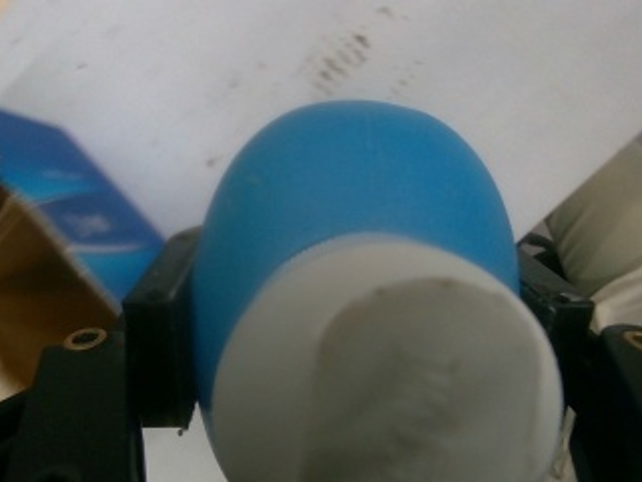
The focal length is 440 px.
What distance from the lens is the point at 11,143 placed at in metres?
0.29

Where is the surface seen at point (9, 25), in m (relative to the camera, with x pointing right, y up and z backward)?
(-0.301, 0.209, -0.394)

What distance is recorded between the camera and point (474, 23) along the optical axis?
401mm

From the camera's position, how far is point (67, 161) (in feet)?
1.16

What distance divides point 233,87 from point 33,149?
0.592ft

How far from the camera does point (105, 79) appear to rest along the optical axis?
40.2cm

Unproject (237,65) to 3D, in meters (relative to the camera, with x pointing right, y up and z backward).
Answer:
(-0.079, 0.165, -0.402)

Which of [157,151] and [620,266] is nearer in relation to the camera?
[157,151]

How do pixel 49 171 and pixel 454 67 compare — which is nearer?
pixel 49 171

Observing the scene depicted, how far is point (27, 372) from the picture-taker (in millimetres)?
285

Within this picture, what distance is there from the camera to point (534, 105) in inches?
16.14

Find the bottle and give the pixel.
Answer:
[358,250]

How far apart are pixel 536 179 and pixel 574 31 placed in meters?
0.14

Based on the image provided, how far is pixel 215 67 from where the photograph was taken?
40.2cm

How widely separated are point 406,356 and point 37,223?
1.056ft

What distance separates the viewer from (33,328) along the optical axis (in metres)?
0.32

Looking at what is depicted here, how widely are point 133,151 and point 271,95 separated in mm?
145

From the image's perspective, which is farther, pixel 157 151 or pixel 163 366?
pixel 157 151
